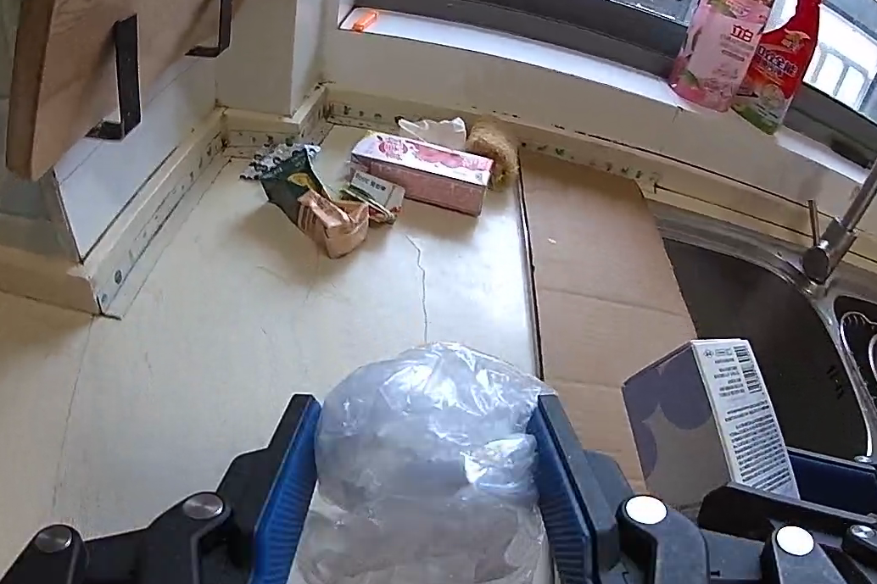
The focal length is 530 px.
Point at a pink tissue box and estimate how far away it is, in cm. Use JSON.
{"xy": [435, 175], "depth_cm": 45.9}
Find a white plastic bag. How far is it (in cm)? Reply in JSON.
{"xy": [421, 520], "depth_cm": 9.7}
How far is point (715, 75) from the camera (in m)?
0.544
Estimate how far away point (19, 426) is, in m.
0.260
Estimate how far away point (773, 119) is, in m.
0.554
